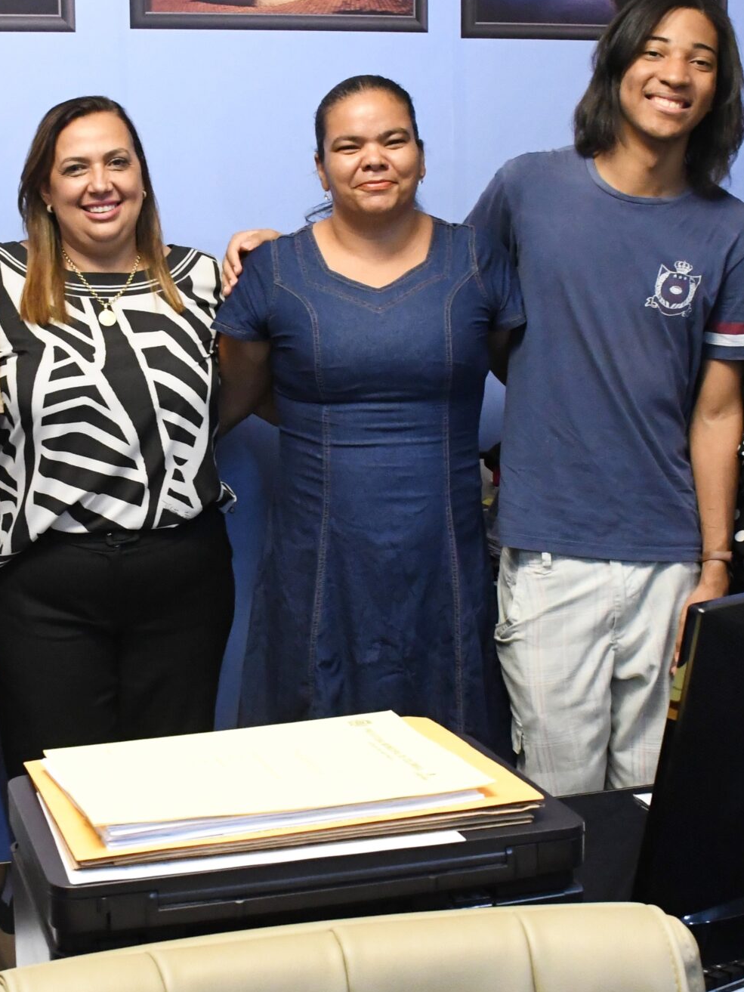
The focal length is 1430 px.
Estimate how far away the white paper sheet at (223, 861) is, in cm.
106.6
